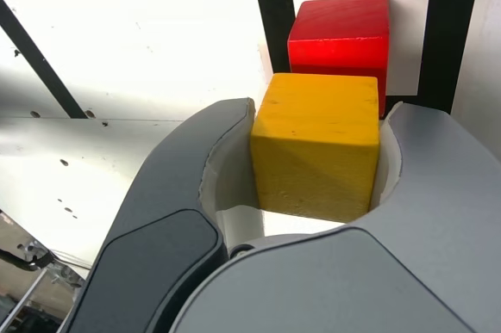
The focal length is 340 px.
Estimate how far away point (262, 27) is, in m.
0.181
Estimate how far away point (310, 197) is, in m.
0.113
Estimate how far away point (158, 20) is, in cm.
19.6
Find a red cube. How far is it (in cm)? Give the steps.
Position in the image: (341, 30)
Endpoints: (288, 48), (388, 55)
Apparent size = sqrt((388 - 288)^2 + (55 - 48)^2) = 100 px
Physical size ≈ 3.9 cm
Depth = focal length * physical size / apparent size = 340 * 3.9 / 100 = 13.3 cm
